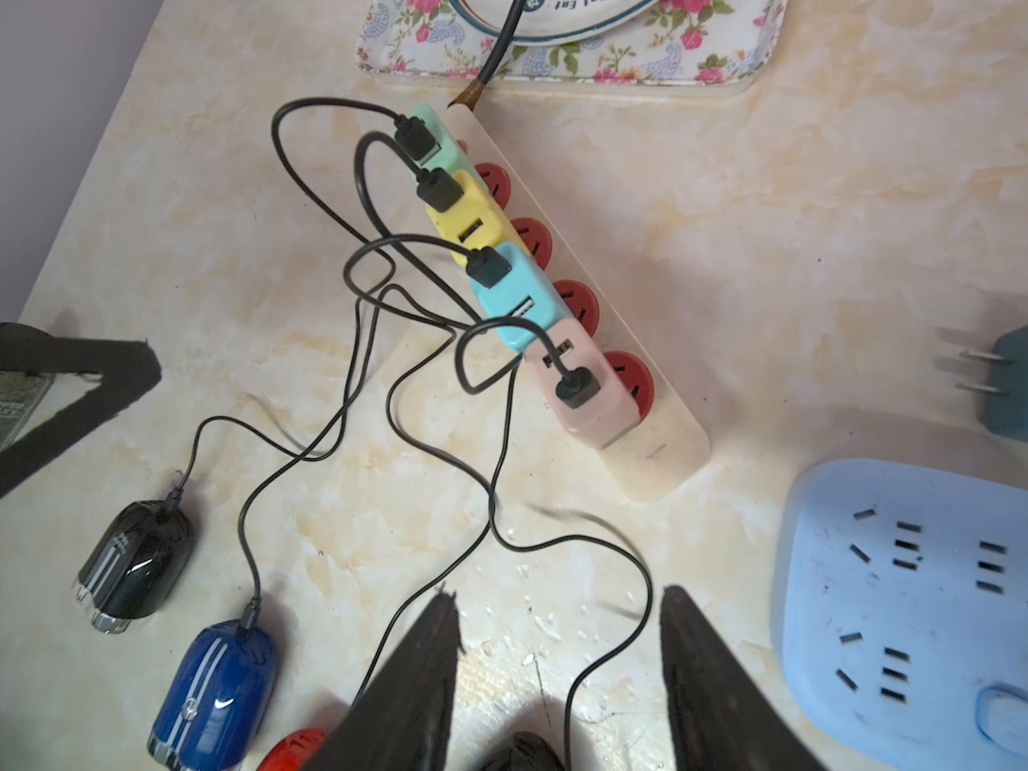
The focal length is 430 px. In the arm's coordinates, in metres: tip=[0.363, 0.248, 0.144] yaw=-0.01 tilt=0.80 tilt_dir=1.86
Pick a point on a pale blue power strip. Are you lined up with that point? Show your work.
Pale blue power strip: at (949, 601)
Where the gripper would land if lowered vertically: (637, 557)
Error right in the image ~ 0.114 m
Error up in the image ~ -0.007 m
Image right, in the arm's axes = (cos(yaw), sin(yaw)) = (cos(-0.01), sin(-0.01)) = (1.000, -0.010)
Image up, in the arm's axes = (-sin(yaw), cos(yaw)) = (0.010, 1.000)
Move = error right * image right + error up * image up = 0.114 * (1.000, -0.010) + (-0.007) * (0.010, 1.000) = (0.114, -0.008) m
Target = tip + move = (0.363, 0.248) + (0.114, -0.008) = (0.477, 0.240) m
Distance to move = sqrt(0.114**2 + (-0.008)**2) = 0.114 m
Lined up (within 0.02 m)? 0.114 >= 0.02, so no
